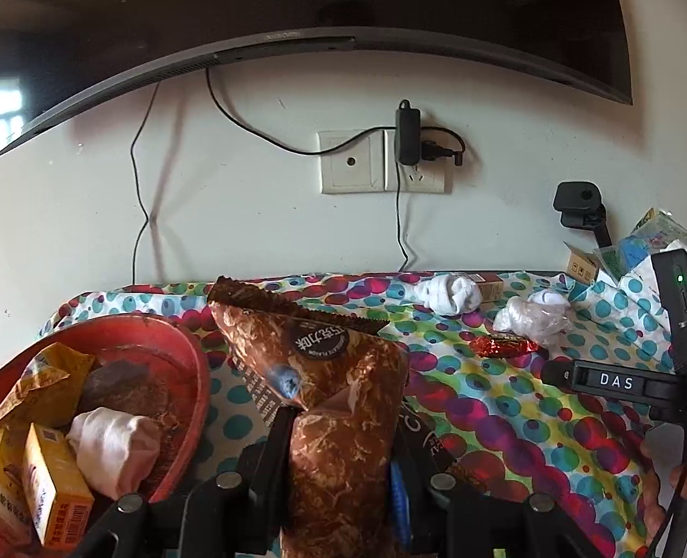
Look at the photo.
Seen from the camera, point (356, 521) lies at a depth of 6.9 cm.
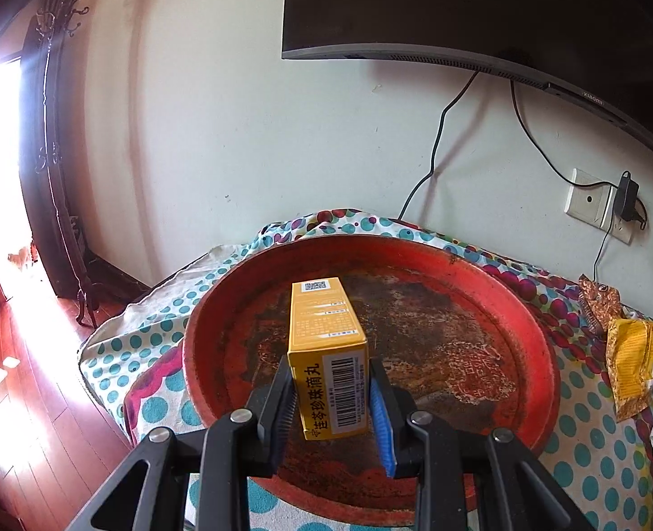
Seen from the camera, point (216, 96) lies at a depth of 56.5 cm.
